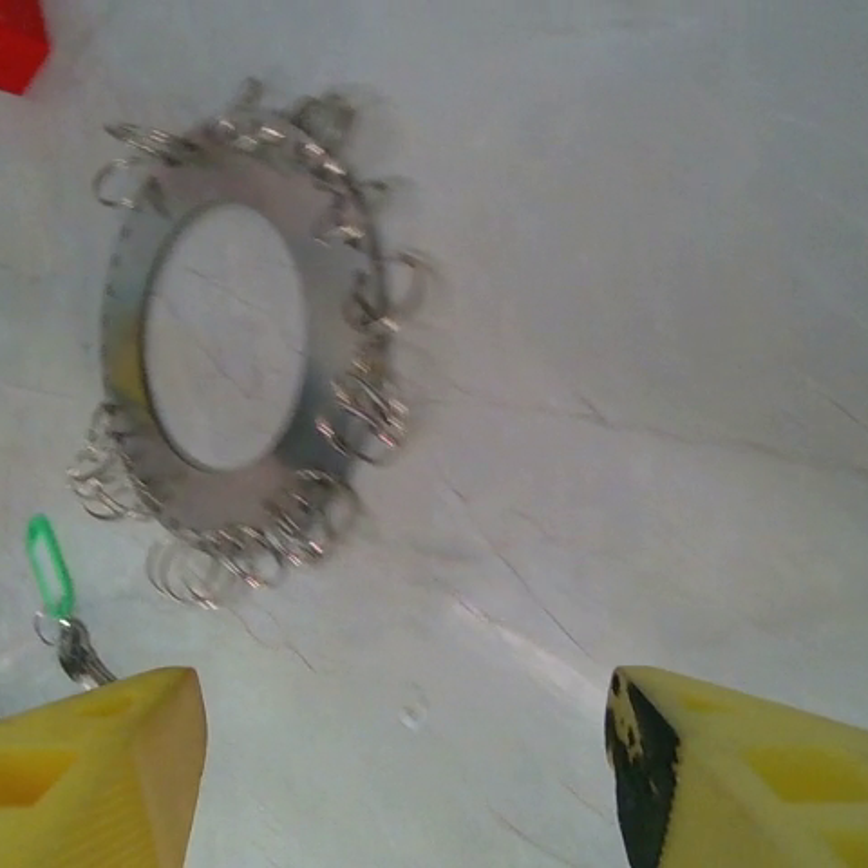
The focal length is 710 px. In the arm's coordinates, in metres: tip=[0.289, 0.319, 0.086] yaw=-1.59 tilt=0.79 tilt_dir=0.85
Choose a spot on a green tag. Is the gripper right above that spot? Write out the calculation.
Green tag: at (47, 570)
Going straight down, the gripper lands at: (614, 604)
Offset right in the image ≈ -0.255 m
Offset up in the image ≈ -0.019 m (measured in the arm's xy plane; from this camera angle, the point appears above the landing spot)
Image right, in the arm's axes = (cos(yaw), sin(yaw)) = (cos(-1.59), sin(-1.59)) = (-0.019, -1.000)
Image up, in the arm's axes = (-sin(yaw), cos(yaw)) = (1.000, -0.019)
Move = offset right × image right + offset up × image up = -0.255 × (-0.019, -1.000) + (-0.019) × (1.000, -0.019) = (-0.014, 0.255) m
Goal = tip + move = (0.289, 0.319) + (-0.014, 0.255) = (0.275, 0.574) m
Distance to move = √((-0.014)² + 0.255²) = 0.255 m
Lined up (within 0.02 m)? 0.255 ≥ 0.02, so no
